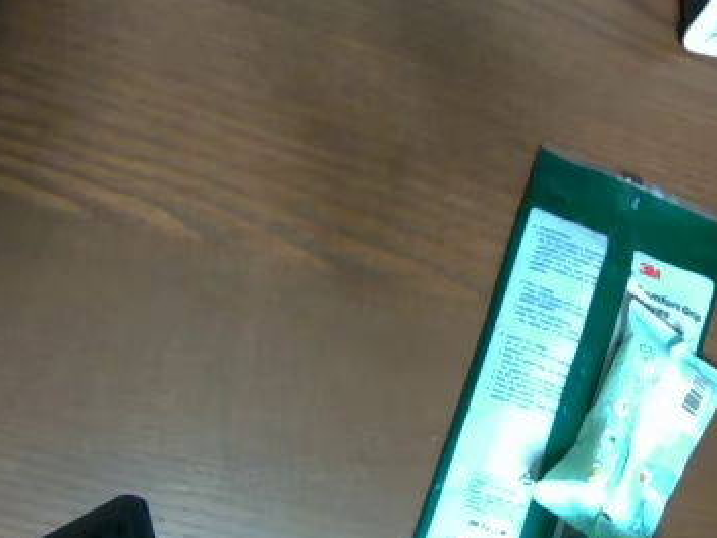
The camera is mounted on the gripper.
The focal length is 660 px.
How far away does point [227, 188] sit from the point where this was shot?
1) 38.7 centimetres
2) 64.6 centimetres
1)
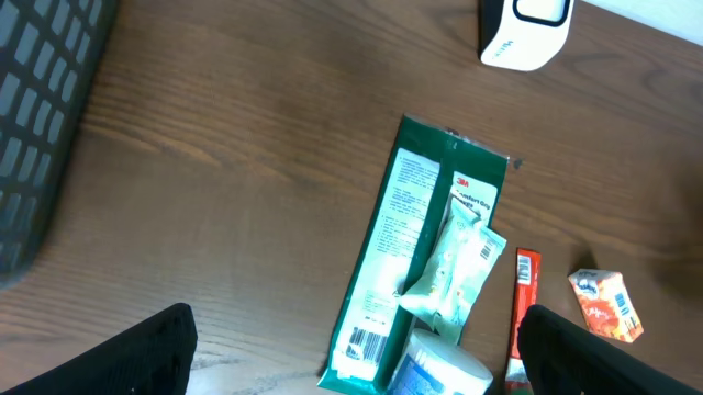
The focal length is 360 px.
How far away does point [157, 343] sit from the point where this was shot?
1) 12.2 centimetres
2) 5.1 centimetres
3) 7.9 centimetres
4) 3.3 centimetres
3)
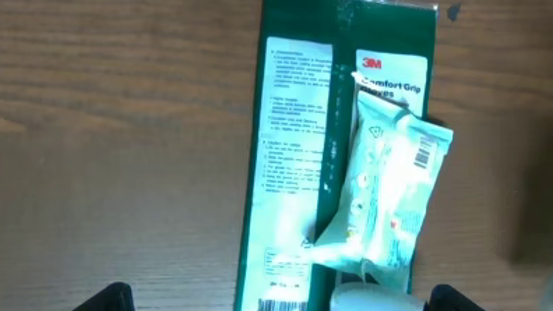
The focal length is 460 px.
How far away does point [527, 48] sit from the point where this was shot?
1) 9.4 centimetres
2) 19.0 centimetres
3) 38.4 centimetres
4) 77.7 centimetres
3)
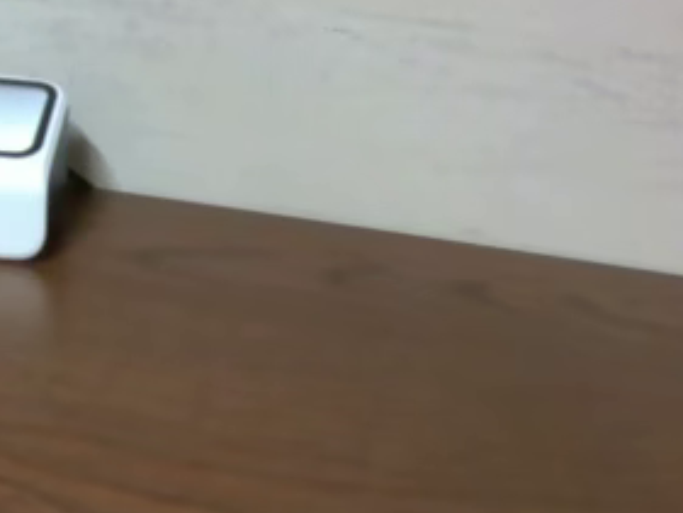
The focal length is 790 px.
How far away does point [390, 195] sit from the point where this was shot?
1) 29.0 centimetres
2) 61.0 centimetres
2)
